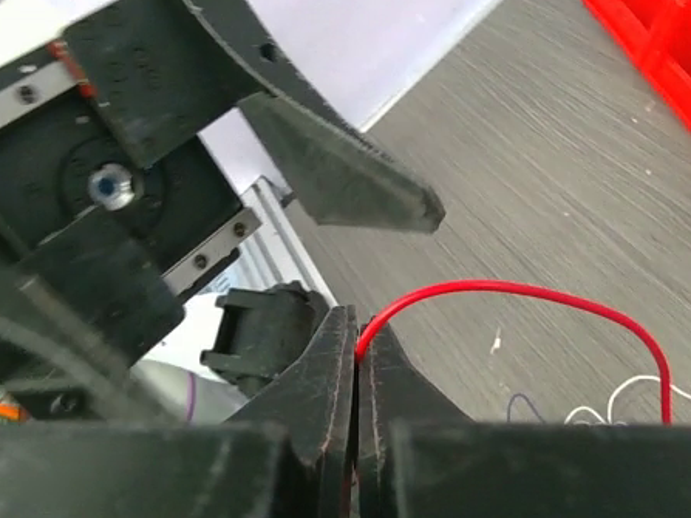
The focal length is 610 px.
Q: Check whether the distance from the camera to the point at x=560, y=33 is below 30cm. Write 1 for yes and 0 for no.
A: 0
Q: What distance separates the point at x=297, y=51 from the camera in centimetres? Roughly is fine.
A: 69cm
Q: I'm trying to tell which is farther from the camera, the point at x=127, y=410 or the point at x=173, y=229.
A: The point at x=173, y=229
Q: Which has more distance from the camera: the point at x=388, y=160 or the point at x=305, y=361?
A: The point at x=388, y=160
